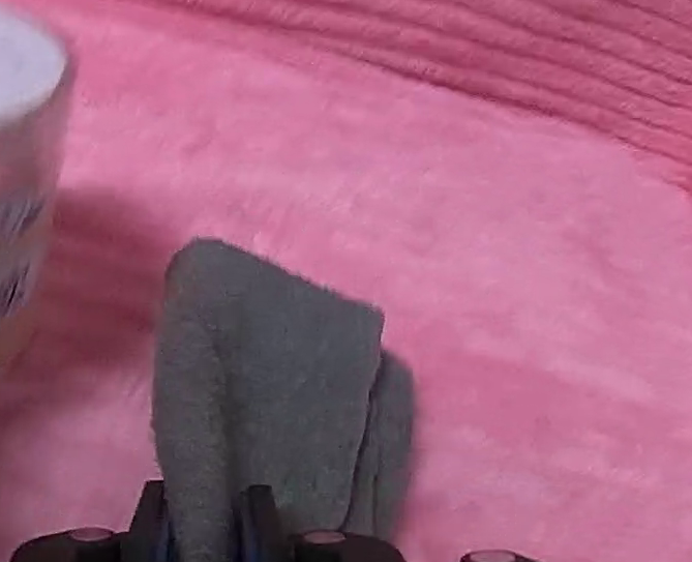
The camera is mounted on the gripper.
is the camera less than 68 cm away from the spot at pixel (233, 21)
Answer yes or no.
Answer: Yes.
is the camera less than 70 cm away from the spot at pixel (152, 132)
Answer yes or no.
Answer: Yes.
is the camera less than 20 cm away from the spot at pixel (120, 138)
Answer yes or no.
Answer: No.
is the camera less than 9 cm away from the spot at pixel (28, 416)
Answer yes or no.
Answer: No.
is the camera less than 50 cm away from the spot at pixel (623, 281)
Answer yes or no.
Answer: Yes.
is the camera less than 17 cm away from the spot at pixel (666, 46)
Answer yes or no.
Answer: No.
